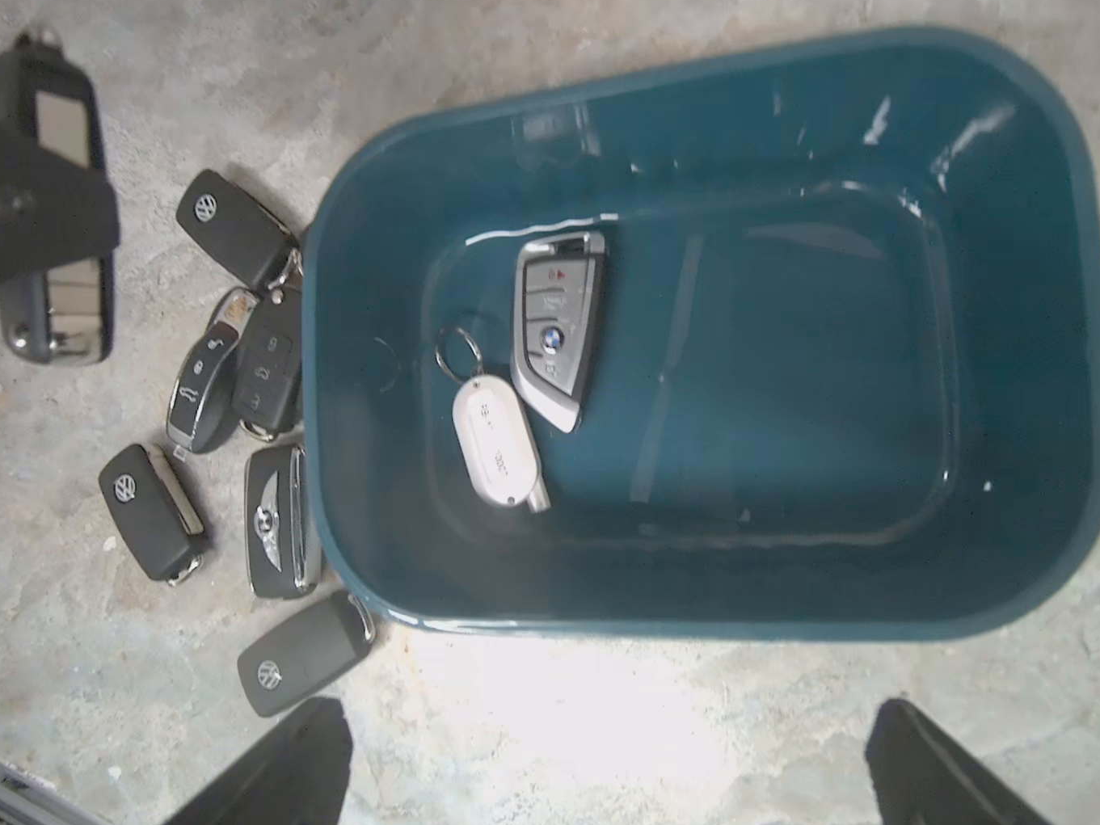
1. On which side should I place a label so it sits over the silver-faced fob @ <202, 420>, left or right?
left
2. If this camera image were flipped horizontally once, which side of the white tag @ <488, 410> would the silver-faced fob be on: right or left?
right
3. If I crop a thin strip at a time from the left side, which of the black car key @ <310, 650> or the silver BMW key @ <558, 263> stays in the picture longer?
the silver BMW key
